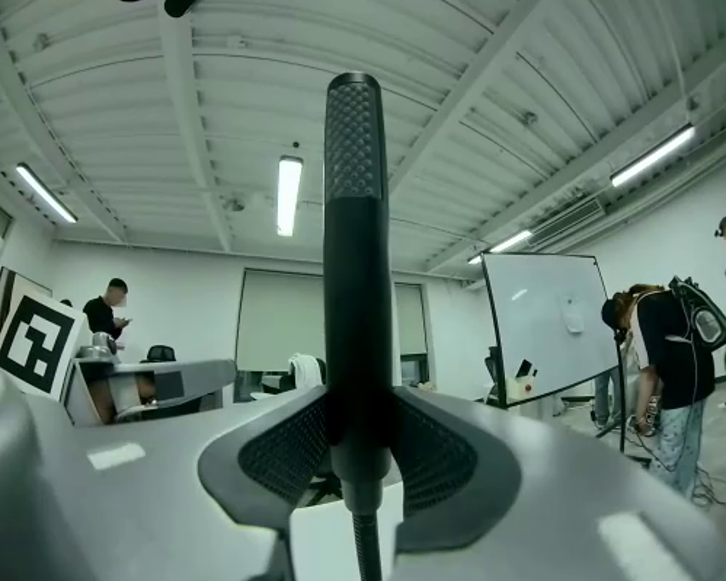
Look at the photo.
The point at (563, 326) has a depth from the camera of 106.3cm.
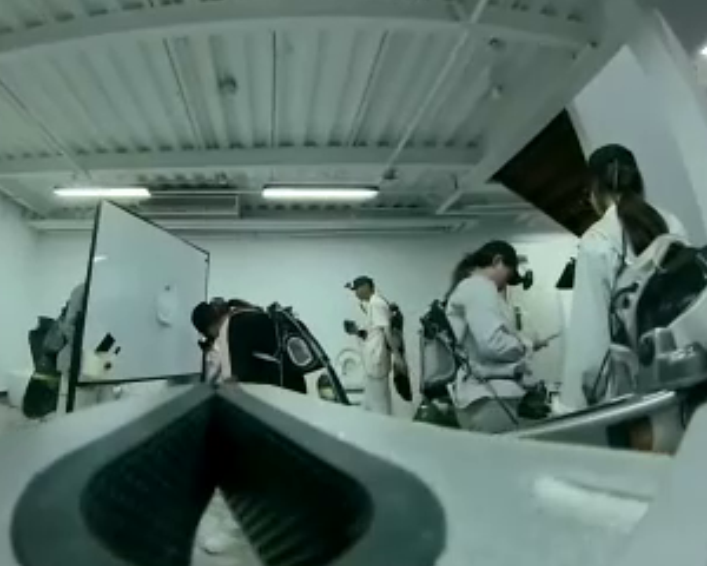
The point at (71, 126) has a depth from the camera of 218.9cm.
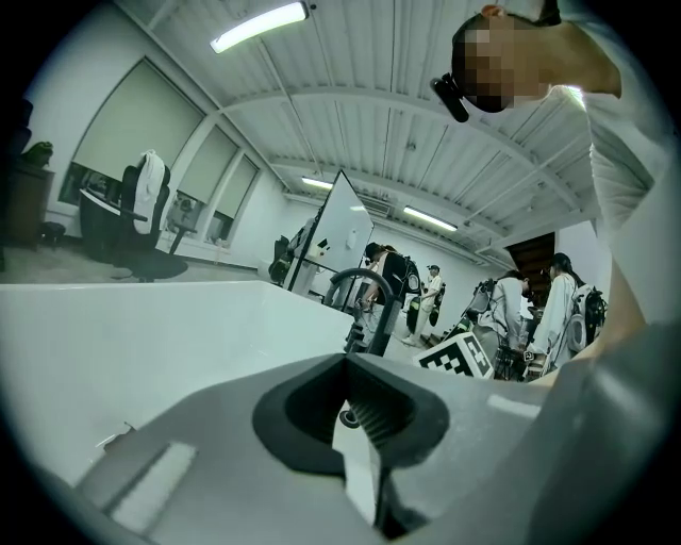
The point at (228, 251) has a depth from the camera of 315.3cm.
